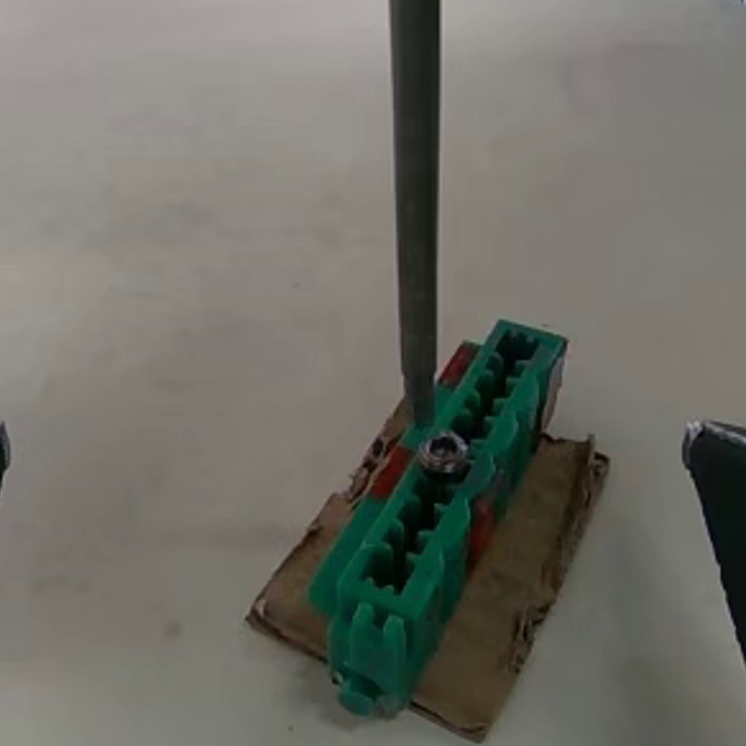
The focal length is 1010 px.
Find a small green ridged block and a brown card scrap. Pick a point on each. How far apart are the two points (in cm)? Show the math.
Small green ridged block: pixel (387, 586), depth ≈ 10.1 cm
Brown card scrap: pixel (512, 588), depth ≈ 11.0 cm
Difference across the image ≈ 1.5 cm
Depth difference = 11.0 - 10.1 = 0.9 cm
Distance = sqrt(difference across the image^2 + depth difference^2) = sqrt(1.5^2 + 0.9^2) = 1.7 cm
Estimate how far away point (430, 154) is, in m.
0.088
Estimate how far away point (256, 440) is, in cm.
12.9
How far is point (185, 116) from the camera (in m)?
0.188
